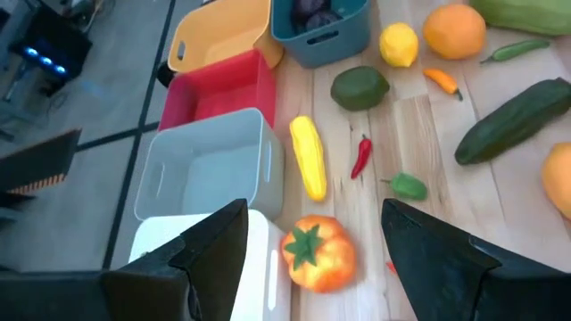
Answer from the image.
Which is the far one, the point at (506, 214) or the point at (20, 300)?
the point at (506, 214)
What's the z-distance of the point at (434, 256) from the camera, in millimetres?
74 millimetres
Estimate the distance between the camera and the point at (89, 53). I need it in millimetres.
3143 millimetres
